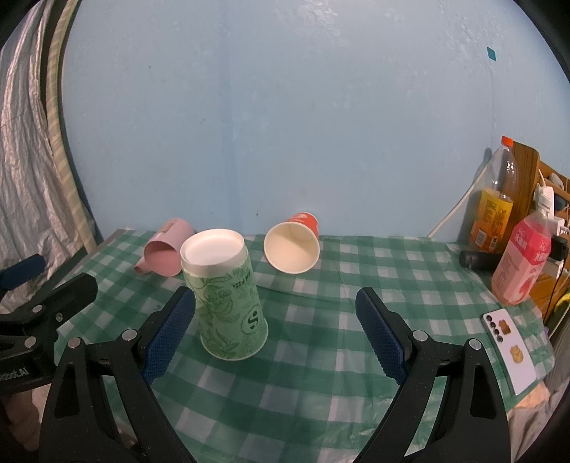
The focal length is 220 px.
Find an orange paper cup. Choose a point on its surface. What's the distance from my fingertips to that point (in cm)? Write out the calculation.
Where the fingertips would meet: pixel (278, 292), depth ≈ 12.9 cm
Orange paper cup: pixel (294, 248), depth ≈ 40.3 cm
Ahead = object depth - fingertip depth = 40.3 - 12.9 = 27.4 cm
Right of the fingertips ≈ 3.1 cm
Down from the fingertips ≈ -0.6 cm
Distance = sqrt(ahead^2 + right^2 + down^2) = sqrt(27.4^2 + 3.1^2 + (-0.6)^2) = 27.6 cm
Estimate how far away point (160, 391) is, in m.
0.167
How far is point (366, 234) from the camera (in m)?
0.431
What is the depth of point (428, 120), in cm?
29.4
